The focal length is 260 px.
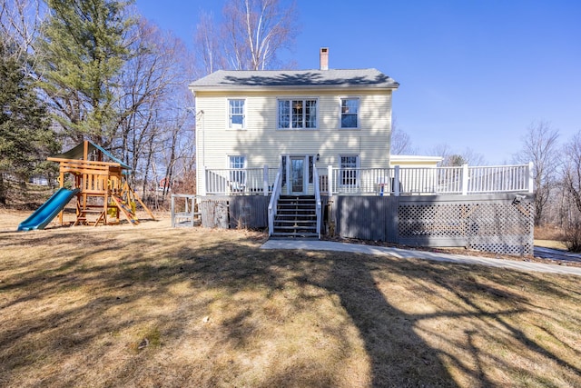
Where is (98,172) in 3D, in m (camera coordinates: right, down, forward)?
(-7.44, -0.84, 10.22)

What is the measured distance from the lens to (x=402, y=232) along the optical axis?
8.60 meters

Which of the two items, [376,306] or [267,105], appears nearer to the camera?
[376,306]

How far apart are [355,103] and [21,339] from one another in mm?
13389

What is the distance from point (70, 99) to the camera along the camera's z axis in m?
17.1

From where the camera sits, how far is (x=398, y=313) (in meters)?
3.30

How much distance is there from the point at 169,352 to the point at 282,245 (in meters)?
4.25

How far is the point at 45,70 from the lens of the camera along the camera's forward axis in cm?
1573

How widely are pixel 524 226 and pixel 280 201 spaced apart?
25.8ft

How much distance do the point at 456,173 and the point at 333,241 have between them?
4.80m

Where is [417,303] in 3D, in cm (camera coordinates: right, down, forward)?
(172, 149, 358)

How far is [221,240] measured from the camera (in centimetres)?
691

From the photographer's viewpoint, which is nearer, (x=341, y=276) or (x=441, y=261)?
(x=341, y=276)

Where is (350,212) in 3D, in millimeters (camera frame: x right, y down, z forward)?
(1964, 591, 8578)

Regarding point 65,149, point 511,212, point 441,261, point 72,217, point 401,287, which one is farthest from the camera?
point 65,149

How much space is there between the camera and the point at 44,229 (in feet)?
27.5

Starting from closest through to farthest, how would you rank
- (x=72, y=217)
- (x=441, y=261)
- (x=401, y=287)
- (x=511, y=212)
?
(x=401, y=287) → (x=441, y=261) → (x=511, y=212) → (x=72, y=217)

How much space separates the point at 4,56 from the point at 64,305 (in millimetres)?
18531

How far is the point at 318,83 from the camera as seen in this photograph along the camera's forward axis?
13.3 metres

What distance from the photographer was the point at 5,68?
13.3 meters

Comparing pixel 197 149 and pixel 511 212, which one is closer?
pixel 511 212

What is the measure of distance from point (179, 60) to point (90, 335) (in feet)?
80.5

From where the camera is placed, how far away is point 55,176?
1498 centimetres
